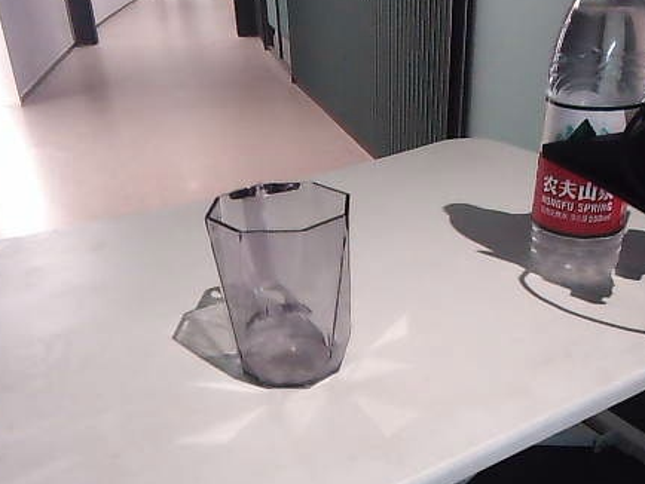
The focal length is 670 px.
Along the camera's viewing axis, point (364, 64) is 349.1 cm out.
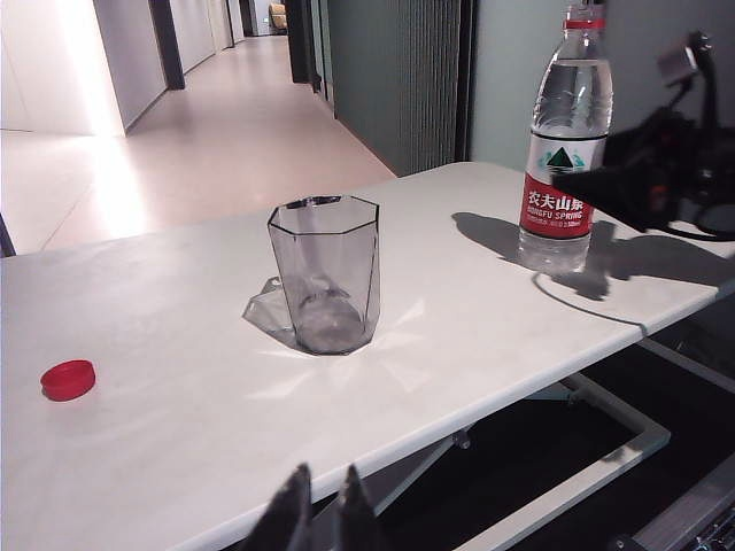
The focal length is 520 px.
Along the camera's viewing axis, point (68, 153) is 443.4 cm out.
